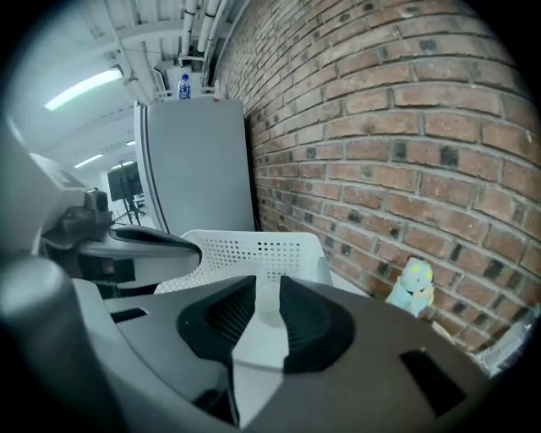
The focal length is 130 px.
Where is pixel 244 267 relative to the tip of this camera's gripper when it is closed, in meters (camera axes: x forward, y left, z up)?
(0.242, 0.068, -0.097)

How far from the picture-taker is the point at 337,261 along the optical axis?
1.315 ft

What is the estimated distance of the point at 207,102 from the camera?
0.472 metres

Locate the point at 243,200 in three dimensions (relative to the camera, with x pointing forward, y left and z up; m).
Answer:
(0.736, 0.163, 0.091)

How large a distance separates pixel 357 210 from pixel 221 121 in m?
0.713

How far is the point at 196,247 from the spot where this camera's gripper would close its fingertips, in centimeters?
6.8

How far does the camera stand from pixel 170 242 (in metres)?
0.105

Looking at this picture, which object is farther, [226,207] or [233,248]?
[226,207]

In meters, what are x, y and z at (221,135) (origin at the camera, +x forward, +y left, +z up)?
(0.569, 0.250, 0.408)

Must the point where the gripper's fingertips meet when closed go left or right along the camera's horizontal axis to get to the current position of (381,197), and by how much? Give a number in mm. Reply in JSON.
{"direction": "right", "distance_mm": 267}

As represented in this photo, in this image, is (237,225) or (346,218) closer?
(346,218)

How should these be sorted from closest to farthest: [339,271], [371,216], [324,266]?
[324,266], [371,216], [339,271]

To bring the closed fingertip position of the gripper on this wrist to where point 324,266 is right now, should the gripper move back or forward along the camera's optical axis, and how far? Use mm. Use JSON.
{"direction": "forward", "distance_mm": 75}

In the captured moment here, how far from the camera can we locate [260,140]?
2.073 feet

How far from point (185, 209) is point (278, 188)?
0.481 metres

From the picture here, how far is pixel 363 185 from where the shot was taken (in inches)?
10.93

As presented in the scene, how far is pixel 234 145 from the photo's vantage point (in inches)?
24.36

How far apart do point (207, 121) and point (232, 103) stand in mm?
173

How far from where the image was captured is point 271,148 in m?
0.568

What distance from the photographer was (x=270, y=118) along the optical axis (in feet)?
1.681

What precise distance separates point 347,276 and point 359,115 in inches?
18.74

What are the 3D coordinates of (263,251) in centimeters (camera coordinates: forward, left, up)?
(31.9, 1.9, -9.2)

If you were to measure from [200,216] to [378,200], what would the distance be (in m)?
0.737

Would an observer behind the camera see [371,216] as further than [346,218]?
No

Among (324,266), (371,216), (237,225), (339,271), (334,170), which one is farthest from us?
(237,225)

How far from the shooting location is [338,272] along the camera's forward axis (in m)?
0.405

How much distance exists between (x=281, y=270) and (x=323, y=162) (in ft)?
1.115
